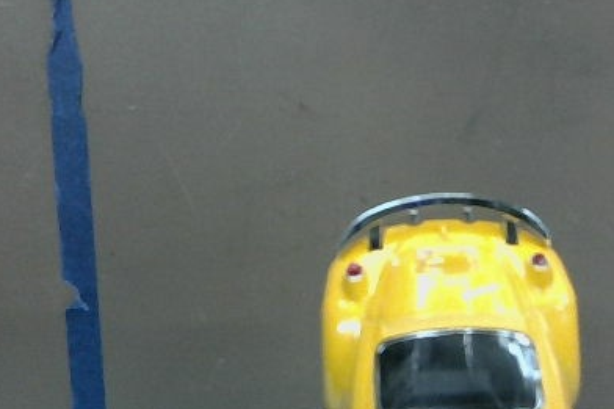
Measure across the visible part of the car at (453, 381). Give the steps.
True size: about 4.7 cm
Opposite edges: (324, 384), (578, 379)
Size in pixels = sqrt((578 - 324)^2 + (384 - 379)^2) = 254 px
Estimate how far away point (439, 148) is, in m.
0.209
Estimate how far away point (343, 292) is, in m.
0.134
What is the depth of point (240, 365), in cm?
21.6
